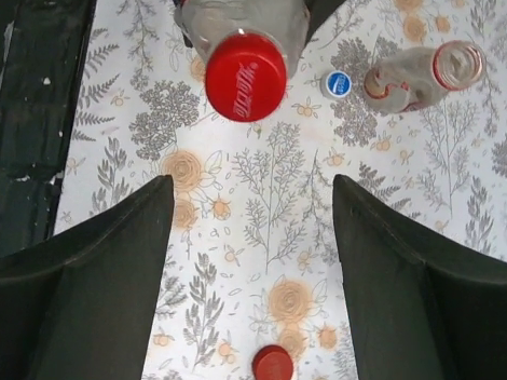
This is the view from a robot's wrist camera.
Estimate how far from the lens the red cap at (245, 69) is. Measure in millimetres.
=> 146 mm.
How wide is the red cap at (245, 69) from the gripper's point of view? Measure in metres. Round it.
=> 0.03 m.
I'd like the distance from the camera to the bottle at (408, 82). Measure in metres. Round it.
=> 0.41 m.
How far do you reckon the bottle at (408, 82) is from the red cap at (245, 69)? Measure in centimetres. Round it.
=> 30 cm.
